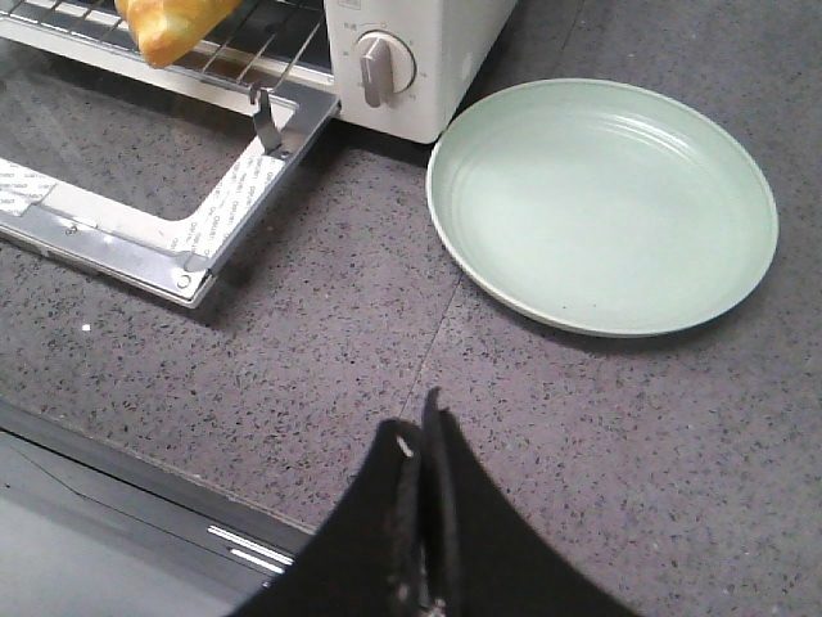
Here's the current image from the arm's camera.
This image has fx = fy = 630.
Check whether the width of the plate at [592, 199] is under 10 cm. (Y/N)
N
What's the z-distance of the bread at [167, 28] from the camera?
That's 33.4 cm.
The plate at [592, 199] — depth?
I'd say 38.9 cm.
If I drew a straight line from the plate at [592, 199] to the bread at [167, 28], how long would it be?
That's roughly 25.8 cm.
